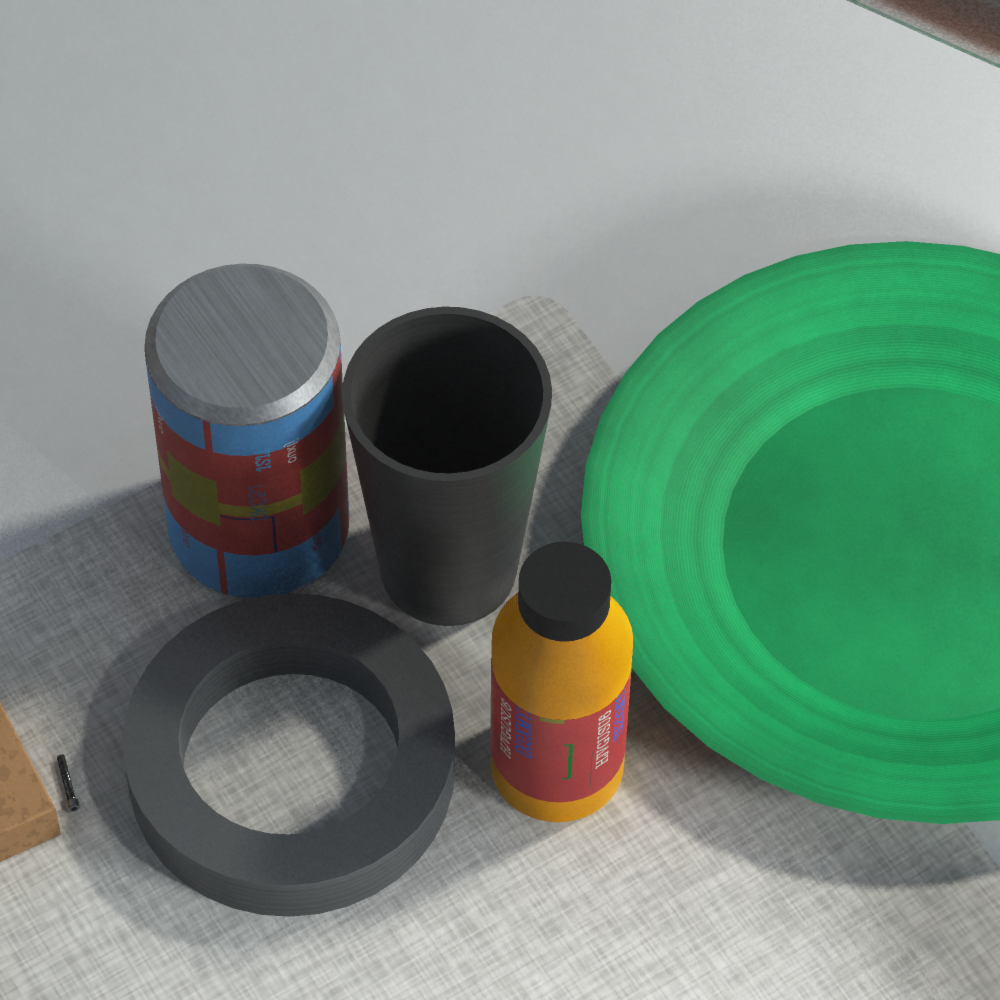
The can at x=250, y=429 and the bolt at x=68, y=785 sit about 0.15 metres from each other.
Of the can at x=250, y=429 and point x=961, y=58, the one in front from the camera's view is the can at x=250, y=429.
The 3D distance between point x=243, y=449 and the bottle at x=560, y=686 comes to 0.14 metres.
